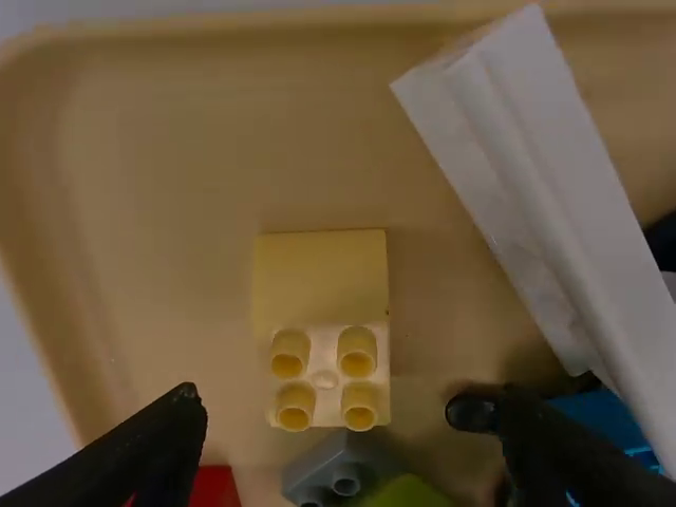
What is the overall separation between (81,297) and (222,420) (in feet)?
0.19

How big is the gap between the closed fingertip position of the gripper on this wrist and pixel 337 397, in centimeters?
0.9

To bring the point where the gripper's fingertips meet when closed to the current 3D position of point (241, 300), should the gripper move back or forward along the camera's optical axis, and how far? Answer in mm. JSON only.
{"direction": "forward", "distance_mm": 23}

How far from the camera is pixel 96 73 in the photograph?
0.309 feet

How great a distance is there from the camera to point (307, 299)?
97 millimetres

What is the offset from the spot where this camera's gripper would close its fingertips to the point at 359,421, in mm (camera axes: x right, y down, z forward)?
(3, 7, 8)

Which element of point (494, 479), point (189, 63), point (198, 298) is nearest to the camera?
point (189, 63)

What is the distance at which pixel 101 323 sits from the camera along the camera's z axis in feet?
0.40

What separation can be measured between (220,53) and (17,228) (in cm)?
7.1

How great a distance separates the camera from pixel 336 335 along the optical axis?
98 millimetres

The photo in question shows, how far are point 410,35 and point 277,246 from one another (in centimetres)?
5.8

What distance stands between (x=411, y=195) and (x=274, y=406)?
63mm

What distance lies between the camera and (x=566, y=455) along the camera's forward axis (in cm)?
6.7

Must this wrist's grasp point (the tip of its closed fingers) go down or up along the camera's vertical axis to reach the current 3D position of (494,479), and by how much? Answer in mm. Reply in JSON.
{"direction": "down", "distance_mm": 44}

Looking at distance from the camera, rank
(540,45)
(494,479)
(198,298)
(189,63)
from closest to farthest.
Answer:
(540,45) < (189,63) < (198,298) < (494,479)

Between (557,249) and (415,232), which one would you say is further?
(415,232)

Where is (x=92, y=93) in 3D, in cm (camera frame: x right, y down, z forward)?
(-6.0, -3.9, 9.6)

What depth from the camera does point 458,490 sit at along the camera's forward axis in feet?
0.48

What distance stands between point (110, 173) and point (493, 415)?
127 mm

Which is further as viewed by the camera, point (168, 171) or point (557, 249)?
point (168, 171)

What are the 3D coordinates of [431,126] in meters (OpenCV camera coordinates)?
(0.019, -0.030, 0.094)

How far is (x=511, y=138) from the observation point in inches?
2.39

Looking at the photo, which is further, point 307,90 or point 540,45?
point 307,90

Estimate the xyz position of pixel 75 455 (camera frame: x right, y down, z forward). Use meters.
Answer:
(-0.041, 0.030, 0.062)

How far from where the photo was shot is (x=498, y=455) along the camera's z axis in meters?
0.14

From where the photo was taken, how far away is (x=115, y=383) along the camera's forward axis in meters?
0.13

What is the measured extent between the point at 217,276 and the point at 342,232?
3.8 cm
